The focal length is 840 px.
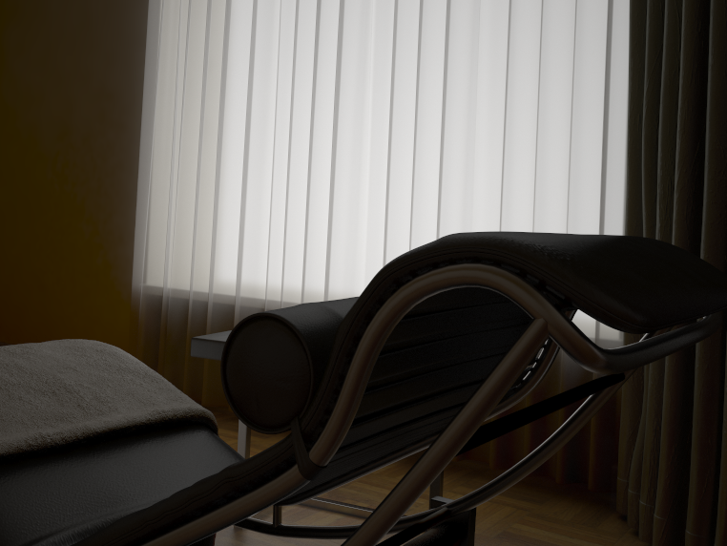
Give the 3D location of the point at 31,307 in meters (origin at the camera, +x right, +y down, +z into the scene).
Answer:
(-1.66, 0.17, 4.19)

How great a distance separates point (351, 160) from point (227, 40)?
2.59 ft

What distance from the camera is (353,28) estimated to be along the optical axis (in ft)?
9.84

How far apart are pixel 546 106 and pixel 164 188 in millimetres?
1718

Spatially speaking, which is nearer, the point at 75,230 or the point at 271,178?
the point at 271,178

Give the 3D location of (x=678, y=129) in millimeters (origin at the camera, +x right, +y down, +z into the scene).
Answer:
(781, -356, 2088)

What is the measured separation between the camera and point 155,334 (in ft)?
11.9

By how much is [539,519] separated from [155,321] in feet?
6.17

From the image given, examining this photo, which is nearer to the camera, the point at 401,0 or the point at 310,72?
the point at 401,0

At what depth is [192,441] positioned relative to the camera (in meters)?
1.62

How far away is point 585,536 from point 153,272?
81.7 inches

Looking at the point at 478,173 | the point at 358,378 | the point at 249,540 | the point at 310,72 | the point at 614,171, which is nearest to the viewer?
the point at 358,378

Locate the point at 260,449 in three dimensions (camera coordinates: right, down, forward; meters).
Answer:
(-0.36, 0.60, 2.97)

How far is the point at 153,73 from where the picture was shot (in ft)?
11.7

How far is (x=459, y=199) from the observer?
279 cm

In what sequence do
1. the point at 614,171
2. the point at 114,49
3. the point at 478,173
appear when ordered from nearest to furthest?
the point at 614,171, the point at 478,173, the point at 114,49

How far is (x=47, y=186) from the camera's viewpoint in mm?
4109

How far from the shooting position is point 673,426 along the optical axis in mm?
2105

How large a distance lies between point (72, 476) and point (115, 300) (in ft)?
8.38

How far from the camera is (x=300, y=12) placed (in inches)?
123

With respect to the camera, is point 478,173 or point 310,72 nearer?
point 478,173

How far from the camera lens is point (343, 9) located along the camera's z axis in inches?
118

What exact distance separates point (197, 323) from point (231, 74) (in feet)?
3.33
